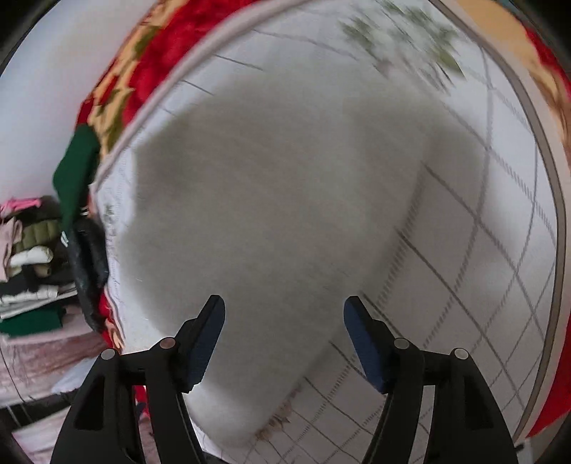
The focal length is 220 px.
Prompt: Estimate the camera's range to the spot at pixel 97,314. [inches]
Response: 21 in

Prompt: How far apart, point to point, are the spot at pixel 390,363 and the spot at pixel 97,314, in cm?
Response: 83 cm

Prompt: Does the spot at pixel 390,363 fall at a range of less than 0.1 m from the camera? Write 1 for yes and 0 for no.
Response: 1

